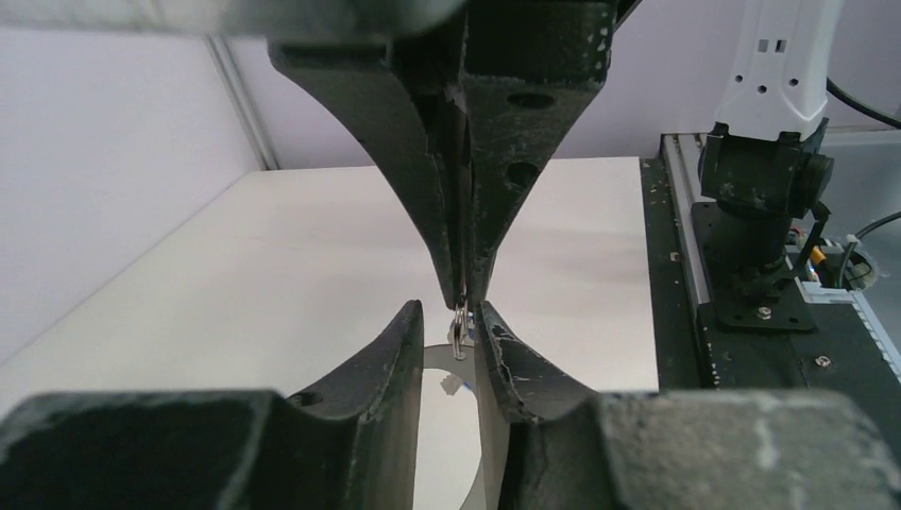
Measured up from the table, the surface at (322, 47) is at 30cm.
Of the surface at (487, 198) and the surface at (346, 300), the surface at (487, 198) is higher.
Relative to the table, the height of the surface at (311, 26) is 31cm.
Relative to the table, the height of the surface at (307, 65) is 30cm.
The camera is 32cm above the table.
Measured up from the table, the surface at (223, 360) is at 0cm.
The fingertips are 21cm off the table.
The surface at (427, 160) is 27cm above the table.
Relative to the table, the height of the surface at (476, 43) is 30cm.
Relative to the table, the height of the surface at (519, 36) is 30cm.
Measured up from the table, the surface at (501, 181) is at 26cm.
